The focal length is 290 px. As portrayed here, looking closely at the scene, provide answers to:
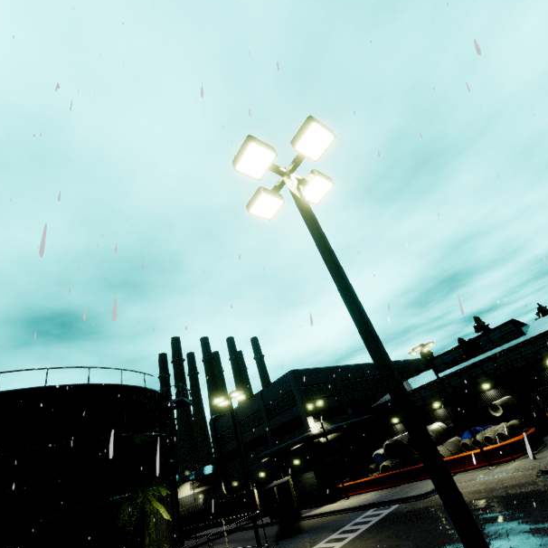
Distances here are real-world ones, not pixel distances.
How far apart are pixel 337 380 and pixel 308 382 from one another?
19.6ft

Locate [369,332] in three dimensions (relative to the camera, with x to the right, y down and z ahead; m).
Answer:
(1.41, 0.85, 4.22)

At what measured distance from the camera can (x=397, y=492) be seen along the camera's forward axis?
81.0 feet

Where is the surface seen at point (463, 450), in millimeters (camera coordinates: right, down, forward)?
(17539, 16274, 26325)

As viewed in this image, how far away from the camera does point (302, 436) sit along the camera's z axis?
35.0m

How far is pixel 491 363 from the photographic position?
3029 centimetres

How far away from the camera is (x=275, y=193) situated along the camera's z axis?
6.71 m

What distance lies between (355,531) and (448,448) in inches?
545

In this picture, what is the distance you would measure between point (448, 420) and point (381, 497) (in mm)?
13452

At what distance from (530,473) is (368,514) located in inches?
458

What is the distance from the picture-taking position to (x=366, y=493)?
29650mm

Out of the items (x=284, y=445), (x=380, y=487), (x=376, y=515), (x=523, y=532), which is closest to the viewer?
(x=523, y=532)

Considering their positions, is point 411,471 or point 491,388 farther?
point 491,388

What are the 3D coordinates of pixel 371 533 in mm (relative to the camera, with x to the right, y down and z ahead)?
(6040, 16048, 17658)

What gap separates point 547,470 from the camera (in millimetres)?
16398

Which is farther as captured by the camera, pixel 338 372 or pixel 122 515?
pixel 338 372

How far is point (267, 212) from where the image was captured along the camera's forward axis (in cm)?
707

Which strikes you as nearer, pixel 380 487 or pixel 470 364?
pixel 380 487

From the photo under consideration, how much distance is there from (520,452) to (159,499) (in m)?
26.3

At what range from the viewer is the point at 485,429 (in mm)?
28148

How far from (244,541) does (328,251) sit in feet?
121

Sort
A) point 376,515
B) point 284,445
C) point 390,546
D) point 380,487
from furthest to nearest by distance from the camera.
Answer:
point 284,445 → point 380,487 → point 376,515 → point 390,546

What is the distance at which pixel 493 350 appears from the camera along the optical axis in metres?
32.2
